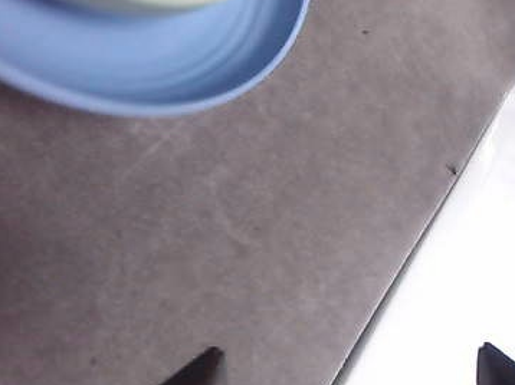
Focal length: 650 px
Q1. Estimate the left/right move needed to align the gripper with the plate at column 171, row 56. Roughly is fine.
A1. 9 cm to the left

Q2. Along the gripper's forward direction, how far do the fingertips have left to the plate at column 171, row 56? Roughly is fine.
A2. 23 cm

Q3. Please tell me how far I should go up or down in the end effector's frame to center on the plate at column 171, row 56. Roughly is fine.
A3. 3 cm up

